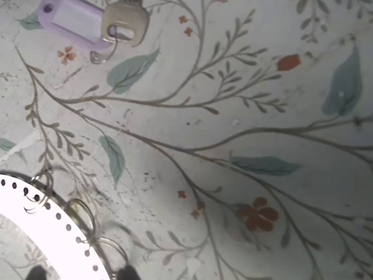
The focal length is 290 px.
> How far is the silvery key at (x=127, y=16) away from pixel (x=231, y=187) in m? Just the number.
0.098
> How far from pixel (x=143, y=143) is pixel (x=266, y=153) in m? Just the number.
0.057
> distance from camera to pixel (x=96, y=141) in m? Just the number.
0.155
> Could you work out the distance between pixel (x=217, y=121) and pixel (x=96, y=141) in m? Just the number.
0.064
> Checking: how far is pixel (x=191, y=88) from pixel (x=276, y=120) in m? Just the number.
0.041
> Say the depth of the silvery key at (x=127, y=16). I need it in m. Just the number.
0.150
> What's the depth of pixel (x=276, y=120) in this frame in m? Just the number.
0.158
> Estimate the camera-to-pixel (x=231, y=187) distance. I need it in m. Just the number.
0.158
